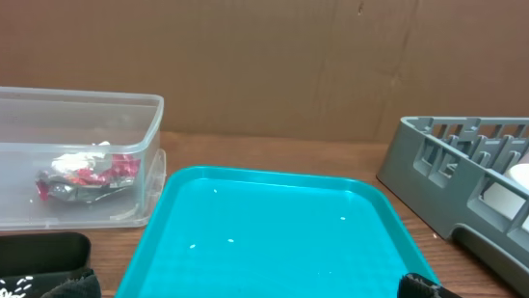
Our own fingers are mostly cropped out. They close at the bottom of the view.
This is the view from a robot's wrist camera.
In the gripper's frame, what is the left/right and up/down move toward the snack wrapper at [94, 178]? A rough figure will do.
Left by 157mm, then down by 71mm
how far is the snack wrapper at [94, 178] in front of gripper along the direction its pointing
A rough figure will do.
211mm
